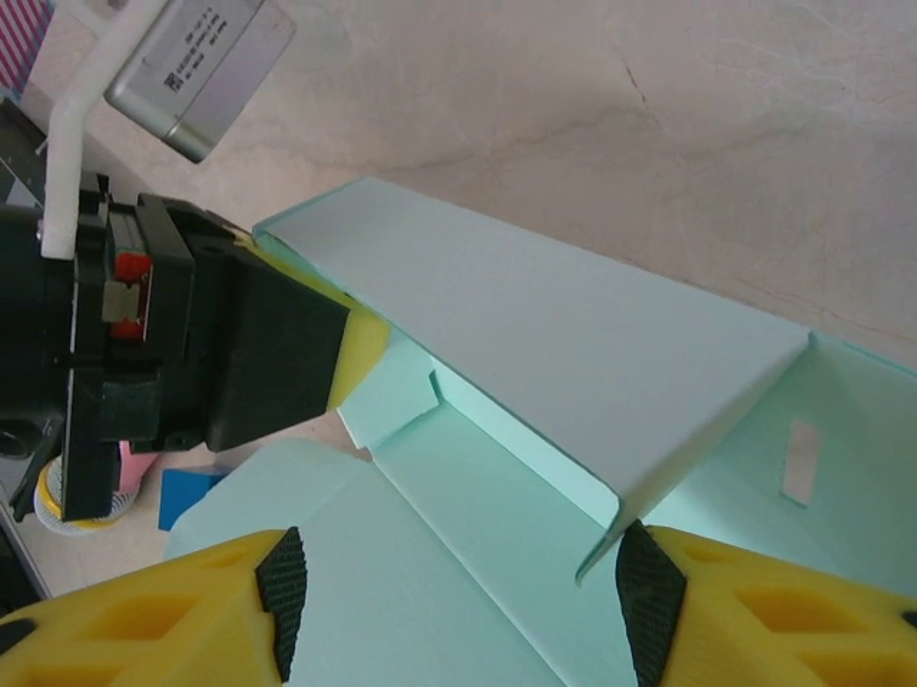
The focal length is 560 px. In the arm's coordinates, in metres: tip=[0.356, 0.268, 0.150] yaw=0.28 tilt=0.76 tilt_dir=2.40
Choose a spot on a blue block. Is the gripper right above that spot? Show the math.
Blue block: at (186, 487)
Where the gripper would land: (622, 489)
Gap right in the picture: about -0.212 m
Gap up in the picture: about -0.003 m
Picture right, in the arm's axes = (cos(yaw), sin(yaw)) = (cos(0.28), sin(0.28)) = (0.961, 0.276)
Picture up, in the arm's axes = (-sin(yaw), cos(yaw)) = (-0.276, 0.961)
Move = gap right * picture right + gap up * picture up = -0.212 * (0.961, 0.276) + (-0.003) * (-0.276, 0.961) = (-0.203, -0.061) m
Target = tip + move = (0.356, 0.268) + (-0.203, -0.061) = (0.153, 0.207) m
Distance to move = sqrt((-0.203)^2 + (-0.061)^2) = 0.212 m
Lined up (within 0.02 m)? 0.212 >= 0.02, so no
